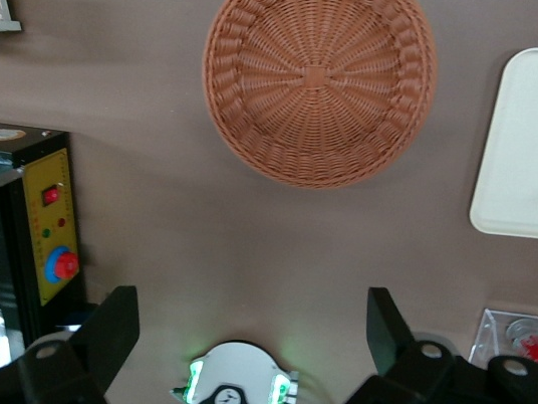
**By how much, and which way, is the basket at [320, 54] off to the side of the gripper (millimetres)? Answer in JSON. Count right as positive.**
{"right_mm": 63}

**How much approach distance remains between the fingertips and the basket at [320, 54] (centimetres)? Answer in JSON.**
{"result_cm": 38.9}

